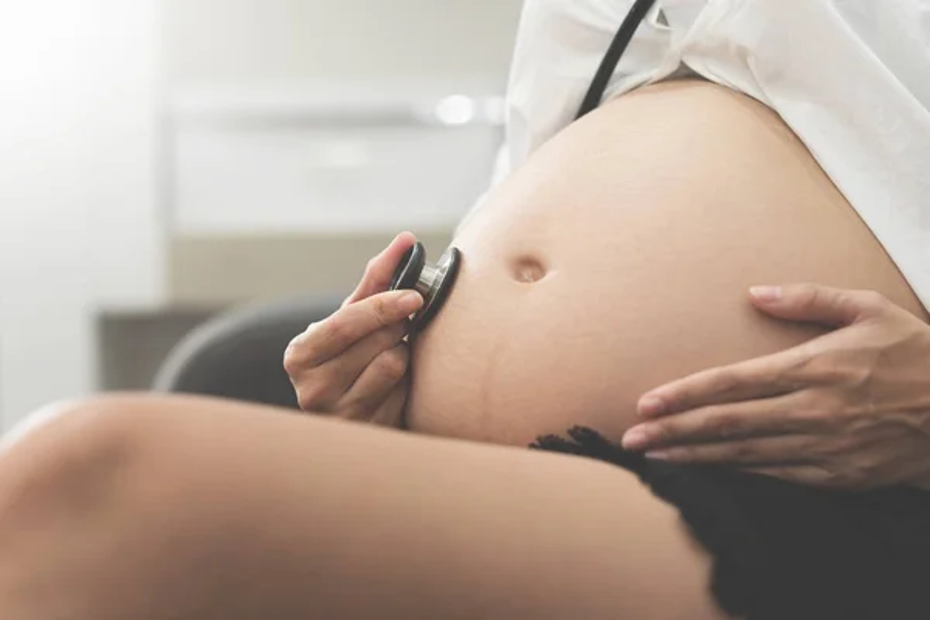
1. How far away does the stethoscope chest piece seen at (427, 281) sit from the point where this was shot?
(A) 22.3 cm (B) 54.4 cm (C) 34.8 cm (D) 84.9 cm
D
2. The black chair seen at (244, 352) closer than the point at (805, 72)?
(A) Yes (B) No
B
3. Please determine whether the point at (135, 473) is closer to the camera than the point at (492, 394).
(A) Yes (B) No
A
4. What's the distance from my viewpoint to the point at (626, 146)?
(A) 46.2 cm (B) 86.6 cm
B
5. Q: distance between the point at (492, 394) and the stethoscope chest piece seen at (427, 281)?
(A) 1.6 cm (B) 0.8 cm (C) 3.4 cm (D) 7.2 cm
D
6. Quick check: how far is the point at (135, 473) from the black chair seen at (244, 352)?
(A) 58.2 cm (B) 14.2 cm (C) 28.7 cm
A
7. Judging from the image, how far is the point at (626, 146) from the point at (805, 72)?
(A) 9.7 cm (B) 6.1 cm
A
